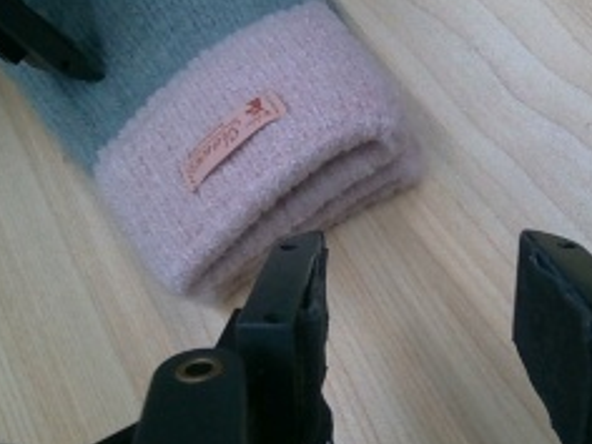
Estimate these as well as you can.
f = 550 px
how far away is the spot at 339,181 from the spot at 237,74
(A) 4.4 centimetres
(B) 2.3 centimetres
A
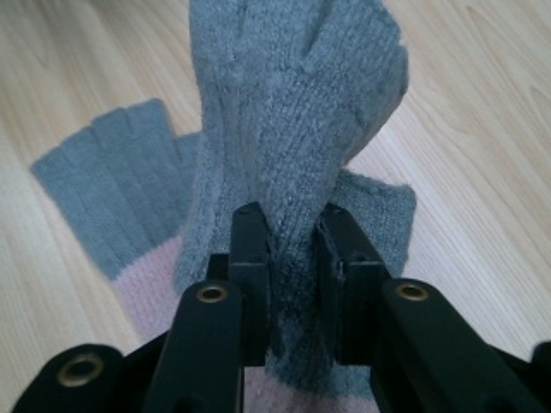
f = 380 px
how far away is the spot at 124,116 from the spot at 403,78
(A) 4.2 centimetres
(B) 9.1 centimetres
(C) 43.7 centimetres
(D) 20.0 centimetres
D
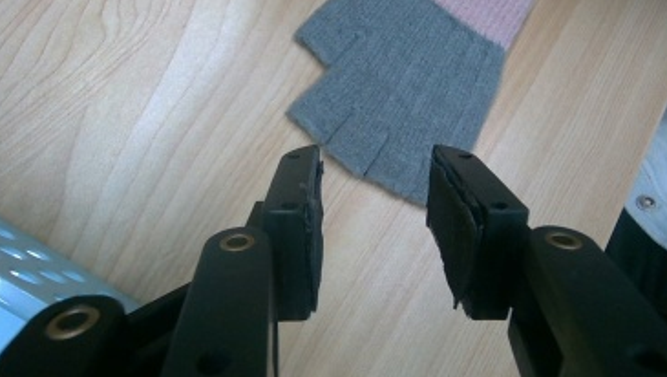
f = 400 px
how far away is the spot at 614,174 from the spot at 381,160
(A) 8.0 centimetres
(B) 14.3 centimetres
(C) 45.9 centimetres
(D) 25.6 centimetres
B
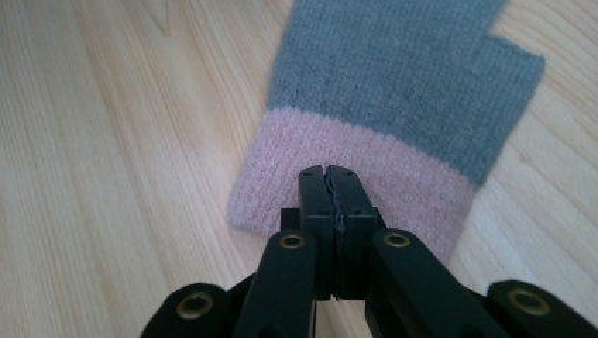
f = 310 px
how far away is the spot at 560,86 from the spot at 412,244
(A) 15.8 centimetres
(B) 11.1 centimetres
B
